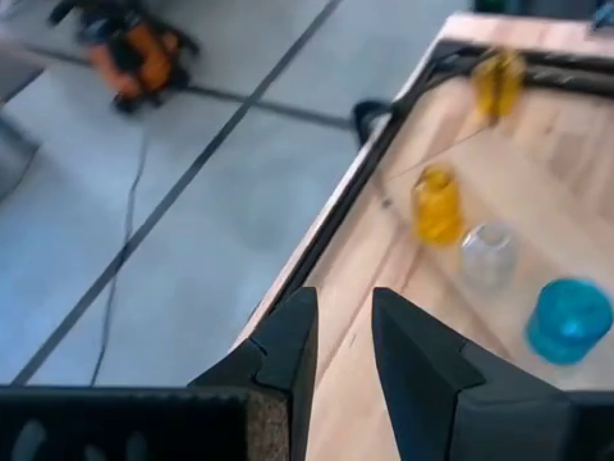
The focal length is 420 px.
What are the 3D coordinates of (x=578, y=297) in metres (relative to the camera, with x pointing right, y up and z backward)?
(0.243, -0.060, -0.364)

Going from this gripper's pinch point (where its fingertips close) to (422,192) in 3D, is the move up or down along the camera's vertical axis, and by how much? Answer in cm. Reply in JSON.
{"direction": "up", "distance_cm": 6.5}

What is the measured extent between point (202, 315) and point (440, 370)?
1673 millimetres

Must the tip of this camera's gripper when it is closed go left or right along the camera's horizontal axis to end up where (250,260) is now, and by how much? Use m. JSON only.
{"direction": "left", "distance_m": 0.247}

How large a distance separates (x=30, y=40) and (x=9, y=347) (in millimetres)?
2997

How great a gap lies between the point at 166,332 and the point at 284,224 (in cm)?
64.4

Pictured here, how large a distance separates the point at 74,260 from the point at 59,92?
5.264ft

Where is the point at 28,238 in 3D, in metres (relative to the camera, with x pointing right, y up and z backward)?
(-1.474, -0.044, -2.197)

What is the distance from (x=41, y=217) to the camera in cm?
226.6

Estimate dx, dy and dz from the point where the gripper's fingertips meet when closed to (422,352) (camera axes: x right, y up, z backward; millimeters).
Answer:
(8, -1, 39)

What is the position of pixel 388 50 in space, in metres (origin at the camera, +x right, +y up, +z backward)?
(0.441, 0.973, -2.239)

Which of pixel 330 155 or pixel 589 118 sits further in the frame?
pixel 330 155

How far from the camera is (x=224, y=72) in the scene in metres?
2.546

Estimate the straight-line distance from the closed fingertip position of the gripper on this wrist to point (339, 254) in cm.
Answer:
52.7

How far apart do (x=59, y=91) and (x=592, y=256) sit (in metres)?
3.423

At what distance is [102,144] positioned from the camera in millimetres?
2474

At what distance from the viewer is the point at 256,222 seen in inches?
72.02

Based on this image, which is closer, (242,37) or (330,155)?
(330,155)

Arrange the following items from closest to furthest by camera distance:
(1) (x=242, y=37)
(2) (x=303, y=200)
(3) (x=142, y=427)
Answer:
1. (3) (x=142, y=427)
2. (2) (x=303, y=200)
3. (1) (x=242, y=37)

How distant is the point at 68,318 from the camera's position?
6.015ft

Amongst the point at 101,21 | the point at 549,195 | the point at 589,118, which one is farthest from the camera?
the point at 101,21

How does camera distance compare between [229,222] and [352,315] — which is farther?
[229,222]

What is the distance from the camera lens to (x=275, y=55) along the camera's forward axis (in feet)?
8.220

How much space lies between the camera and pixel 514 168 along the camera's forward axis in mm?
578

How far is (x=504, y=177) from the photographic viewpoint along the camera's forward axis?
575mm

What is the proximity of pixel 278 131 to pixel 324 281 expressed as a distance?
162.1 centimetres

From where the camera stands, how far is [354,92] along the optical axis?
2.121 m
